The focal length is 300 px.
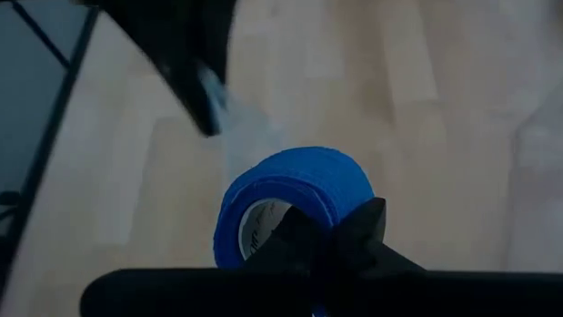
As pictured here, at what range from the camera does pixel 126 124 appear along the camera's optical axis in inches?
13.24

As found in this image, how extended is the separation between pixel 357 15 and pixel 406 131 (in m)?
0.160

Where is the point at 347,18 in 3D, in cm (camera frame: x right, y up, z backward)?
(7.9, 16.6, -34.8)

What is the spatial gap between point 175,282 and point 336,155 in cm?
8.5

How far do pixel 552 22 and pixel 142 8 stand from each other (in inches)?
15.67

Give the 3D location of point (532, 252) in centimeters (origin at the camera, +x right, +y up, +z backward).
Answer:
(19.7, -7.4, -22.8)

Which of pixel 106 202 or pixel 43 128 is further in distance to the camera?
pixel 43 128

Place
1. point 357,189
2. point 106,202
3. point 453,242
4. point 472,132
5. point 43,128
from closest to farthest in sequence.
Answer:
point 357,189 → point 453,242 → point 472,132 → point 106,202 → point 43,128

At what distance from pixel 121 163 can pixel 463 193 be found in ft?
1.103

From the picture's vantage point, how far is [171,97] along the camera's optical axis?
342 millimetres

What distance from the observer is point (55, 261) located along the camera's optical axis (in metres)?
0.284

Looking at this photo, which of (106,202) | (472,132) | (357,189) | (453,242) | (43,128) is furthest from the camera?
(43,128)

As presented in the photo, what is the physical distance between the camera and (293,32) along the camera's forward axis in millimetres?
352

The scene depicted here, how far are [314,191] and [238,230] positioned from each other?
30 mm

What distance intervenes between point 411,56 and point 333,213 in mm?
291

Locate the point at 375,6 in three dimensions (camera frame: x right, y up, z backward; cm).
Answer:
(11.2, 18.1, -34.9)

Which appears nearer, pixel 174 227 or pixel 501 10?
pixel 174 227

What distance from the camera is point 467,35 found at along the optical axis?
314 mm

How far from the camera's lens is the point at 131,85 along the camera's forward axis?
0.358 meters

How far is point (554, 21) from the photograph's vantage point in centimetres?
30.5

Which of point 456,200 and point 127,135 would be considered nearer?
point 456,200

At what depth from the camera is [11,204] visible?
313mm

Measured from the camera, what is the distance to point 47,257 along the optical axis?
11.28 inches
